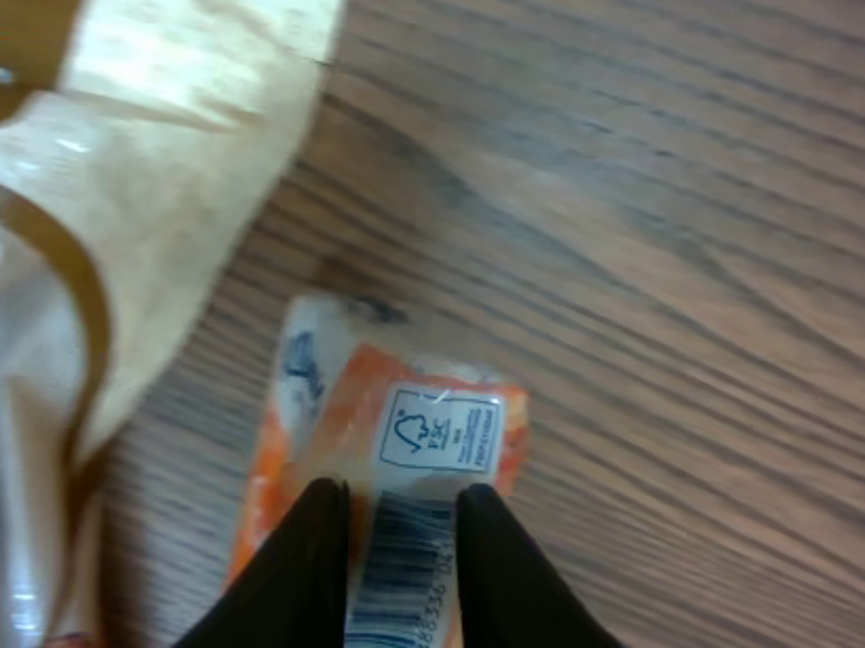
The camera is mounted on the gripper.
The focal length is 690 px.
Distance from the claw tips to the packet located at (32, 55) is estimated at 10 centimeters.
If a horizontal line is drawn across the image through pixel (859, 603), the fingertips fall above it.
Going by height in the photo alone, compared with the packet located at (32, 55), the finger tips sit lower.
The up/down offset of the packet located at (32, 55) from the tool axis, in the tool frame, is 5 centimeters up.
